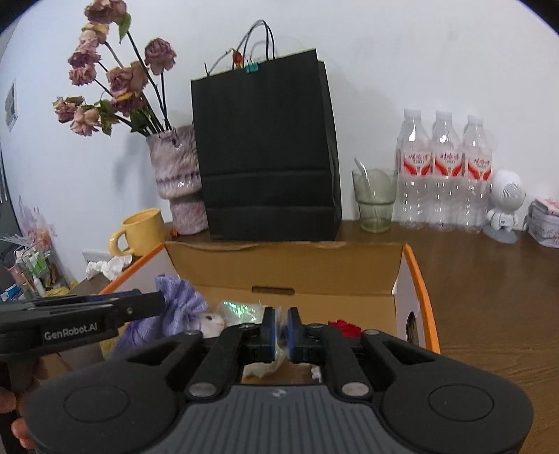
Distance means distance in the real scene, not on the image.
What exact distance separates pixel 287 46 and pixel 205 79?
0.583 ft

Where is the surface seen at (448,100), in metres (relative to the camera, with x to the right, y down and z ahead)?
(0.316, -0.284, 0.349)

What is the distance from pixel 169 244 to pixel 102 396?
336mm

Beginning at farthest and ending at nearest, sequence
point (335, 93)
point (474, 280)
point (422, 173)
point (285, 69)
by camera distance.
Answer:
point (335, 93) → point (422, 173) → point (285, 69) → point (474, 280)

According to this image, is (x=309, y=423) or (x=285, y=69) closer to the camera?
(x=309, y=423)

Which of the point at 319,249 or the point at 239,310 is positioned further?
the point at 319,249

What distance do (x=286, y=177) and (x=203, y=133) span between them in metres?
0.18

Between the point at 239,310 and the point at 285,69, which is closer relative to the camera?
the point at 239,310

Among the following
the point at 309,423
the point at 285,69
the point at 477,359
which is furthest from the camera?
the point at 285,69

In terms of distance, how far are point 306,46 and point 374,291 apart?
463 mm

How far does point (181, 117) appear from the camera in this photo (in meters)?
0.55

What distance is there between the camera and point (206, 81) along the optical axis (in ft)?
1.28

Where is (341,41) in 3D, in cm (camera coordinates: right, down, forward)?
(11.6, -40.2, 36.3)

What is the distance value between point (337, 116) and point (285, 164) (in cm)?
16.0

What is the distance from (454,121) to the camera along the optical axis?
14.34 inches

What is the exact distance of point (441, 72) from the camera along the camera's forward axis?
0.33m

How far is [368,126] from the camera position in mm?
438

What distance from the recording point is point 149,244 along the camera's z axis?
50.0 cm

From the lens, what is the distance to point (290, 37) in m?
0.39

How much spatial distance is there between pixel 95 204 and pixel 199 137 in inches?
27.69

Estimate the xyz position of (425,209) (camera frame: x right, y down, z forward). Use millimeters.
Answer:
(273, -80, 431)

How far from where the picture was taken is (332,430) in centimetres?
4.2

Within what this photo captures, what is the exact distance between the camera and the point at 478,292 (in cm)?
26.7
